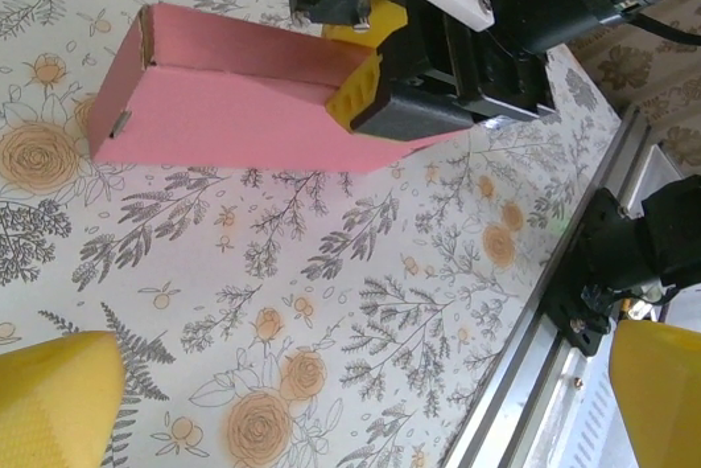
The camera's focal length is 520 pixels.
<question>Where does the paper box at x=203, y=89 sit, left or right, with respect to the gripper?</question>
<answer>Left.</answer>
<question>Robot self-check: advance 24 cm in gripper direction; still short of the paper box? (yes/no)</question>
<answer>No.</answer>
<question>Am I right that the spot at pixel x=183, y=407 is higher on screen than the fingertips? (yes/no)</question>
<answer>No.</answer>
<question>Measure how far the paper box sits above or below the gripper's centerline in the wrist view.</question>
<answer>Up: 0.4 cm.</answer>
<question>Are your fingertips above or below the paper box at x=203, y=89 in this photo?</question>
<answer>Below.</answer>
